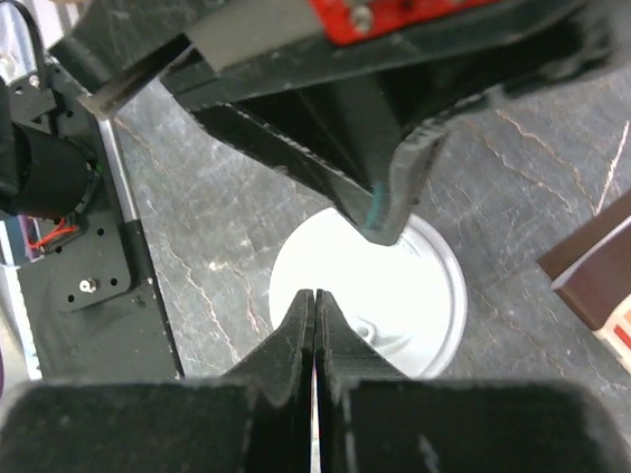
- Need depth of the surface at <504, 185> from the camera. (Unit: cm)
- It's about 27.7 cm away.
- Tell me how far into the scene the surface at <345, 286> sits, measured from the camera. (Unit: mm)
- I'd estimate 186 mm.
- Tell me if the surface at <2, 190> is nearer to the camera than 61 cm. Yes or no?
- Yes.
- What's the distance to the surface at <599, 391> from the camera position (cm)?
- Roughly 25.5 cm from the viewpoint.
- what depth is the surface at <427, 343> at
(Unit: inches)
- That's 6.9 in.
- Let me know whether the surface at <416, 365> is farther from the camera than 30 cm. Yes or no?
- No.
